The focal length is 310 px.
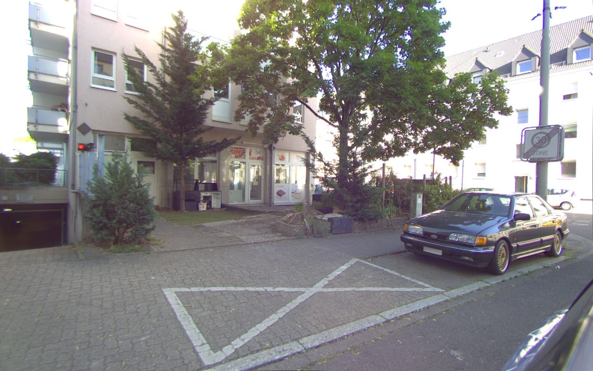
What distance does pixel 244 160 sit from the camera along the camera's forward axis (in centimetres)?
1620

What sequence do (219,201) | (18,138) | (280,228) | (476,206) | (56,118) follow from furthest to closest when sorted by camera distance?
(18,138) → (56,118) → (219,201) → (280,228) → (476,206)

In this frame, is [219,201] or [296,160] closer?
[219,201]

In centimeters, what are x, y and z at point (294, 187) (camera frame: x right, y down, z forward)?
(14, 33, 1834)

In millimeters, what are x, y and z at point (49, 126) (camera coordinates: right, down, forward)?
(-13669, -3015, 17268)

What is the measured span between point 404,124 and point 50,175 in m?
26.3

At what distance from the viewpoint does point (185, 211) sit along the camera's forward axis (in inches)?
483

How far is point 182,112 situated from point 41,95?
48.4ft

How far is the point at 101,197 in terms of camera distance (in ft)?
19.1

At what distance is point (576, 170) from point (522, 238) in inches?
1056

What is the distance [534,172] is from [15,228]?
1731 inches

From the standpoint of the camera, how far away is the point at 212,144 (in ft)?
41.4

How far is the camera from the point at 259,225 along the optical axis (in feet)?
29.0

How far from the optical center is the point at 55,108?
1837 centimetres

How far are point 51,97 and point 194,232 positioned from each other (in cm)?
1857

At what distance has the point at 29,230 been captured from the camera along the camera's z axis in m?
25.3

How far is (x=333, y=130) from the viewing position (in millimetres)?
9335

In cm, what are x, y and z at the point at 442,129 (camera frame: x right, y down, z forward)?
(581, -196, 1192)

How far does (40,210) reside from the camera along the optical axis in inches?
768

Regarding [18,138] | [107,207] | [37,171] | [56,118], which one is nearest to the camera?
[107,207]

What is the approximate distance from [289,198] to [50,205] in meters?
15.4

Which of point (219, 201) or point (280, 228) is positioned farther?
point (219, 201)

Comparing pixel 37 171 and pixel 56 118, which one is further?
pixel 37 171
